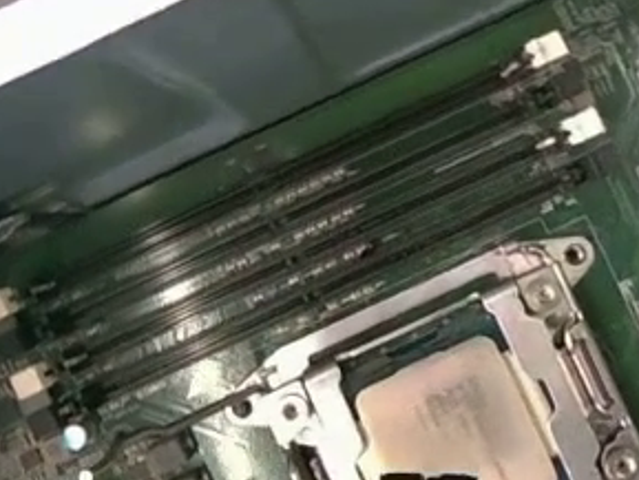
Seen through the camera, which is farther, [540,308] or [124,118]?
[540,308]

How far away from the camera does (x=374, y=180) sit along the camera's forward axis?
224 mm

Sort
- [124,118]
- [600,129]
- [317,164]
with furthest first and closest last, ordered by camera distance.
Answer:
1. [317,164]
2. [600,129]
3. [124,118]

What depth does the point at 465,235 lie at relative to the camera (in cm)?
22.3

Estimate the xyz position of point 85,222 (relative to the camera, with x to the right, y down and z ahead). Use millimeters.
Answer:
(-61, -5, 233)

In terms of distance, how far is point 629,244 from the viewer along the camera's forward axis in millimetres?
221

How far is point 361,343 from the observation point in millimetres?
225

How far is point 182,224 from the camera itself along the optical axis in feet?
0.754

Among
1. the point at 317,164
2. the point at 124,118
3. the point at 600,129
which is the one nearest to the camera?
the point at 124,118

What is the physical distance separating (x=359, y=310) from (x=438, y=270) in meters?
0.023

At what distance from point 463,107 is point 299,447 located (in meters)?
0.096

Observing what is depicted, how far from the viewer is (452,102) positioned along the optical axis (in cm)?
22.1

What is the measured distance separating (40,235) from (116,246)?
0.020m

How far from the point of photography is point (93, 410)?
0.234 m

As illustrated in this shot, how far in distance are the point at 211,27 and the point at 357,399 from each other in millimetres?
118

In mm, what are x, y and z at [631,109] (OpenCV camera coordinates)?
(80, -34, 220)

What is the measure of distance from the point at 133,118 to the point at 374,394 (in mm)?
94

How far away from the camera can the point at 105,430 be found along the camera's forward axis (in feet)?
0.770

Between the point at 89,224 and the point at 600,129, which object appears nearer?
the point at 600,129

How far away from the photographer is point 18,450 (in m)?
0.237

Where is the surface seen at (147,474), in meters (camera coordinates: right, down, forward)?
(-0.044, 0.060, 0.233)

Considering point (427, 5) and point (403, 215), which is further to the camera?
point (403, 215)

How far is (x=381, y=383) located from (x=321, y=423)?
0.018 meters
